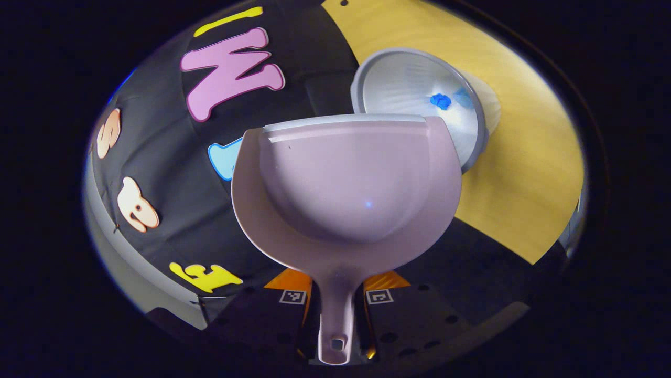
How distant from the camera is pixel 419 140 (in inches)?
4.90

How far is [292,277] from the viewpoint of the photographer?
0.097 meters

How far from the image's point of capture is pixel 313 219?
0.445 feet

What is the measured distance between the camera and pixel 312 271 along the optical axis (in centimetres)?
9.9

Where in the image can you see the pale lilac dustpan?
(348, 194)

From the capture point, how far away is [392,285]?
0.083 m

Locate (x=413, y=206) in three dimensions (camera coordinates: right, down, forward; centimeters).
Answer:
(6.4, 1.3, 12.6)

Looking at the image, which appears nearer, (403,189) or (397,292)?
(397,292)

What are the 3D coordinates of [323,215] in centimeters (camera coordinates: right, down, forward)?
(-1.0, 2.1, 13.5)

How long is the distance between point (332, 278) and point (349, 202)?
0.067m

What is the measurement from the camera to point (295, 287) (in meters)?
0.085

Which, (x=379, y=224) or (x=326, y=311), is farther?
(x=379, y=224)

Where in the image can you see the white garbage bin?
(419, 89)

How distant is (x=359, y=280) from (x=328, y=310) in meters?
0.029

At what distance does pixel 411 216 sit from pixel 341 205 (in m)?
0.058

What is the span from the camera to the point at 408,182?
5.06 inches

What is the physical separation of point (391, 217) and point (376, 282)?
2.36 inches

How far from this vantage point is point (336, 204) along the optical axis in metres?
0.135

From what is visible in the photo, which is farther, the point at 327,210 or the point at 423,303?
the point at 327,210

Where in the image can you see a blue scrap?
(441, 101)
